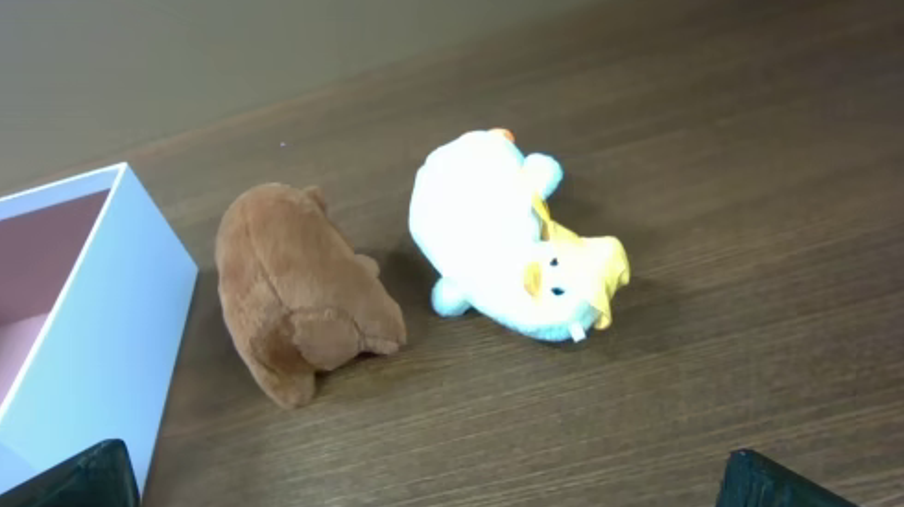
How far should the end effector advance along its axis to be level with the white plush duck? A rough figure will do. 177 mm
Left/right offset of the white plush duck with respect to the end effector? A rough figure will do. Right: 46 mm
